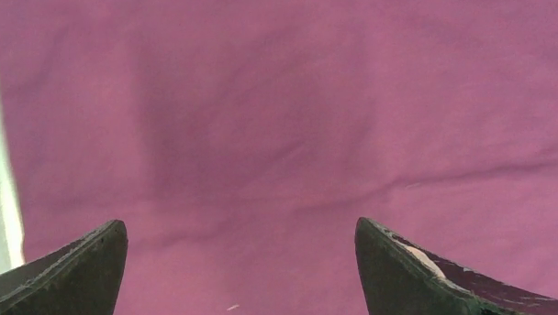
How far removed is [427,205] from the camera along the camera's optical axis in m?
0.303

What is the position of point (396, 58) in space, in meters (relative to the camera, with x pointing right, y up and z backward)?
(0.085, 0.072, -0.302)

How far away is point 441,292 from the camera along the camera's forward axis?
8.5cm

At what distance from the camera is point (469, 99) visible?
0.307 m

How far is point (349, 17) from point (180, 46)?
12.4 centimetres

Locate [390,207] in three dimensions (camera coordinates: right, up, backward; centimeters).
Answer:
(8.2, -3.7, -30.0)

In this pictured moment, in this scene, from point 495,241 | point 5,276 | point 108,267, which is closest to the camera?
point 5,276

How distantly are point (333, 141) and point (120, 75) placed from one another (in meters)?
0.163

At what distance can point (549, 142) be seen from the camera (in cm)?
31.3

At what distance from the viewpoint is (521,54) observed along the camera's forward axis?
0.311 metres

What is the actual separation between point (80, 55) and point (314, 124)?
7.00 inches

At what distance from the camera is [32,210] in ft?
0.902

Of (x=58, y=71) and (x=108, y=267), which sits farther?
(x=58, y=71)

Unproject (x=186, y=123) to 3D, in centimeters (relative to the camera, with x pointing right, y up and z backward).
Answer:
(-6.8, 2.5, -28.7)

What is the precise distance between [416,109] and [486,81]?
5.7cm

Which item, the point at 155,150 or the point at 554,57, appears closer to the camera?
the point at 155,150

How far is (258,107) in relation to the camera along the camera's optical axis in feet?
0.957

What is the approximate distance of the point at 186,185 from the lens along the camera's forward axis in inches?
11.26

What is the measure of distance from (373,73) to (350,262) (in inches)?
5.53

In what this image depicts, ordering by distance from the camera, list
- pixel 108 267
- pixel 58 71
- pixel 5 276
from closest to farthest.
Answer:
1. pixel 5 276
2. pixel 108 267
3. pixel 58 71

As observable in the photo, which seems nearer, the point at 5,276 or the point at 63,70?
the point at 5,276

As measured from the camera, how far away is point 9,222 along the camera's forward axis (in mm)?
274

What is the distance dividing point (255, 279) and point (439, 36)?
225 mm
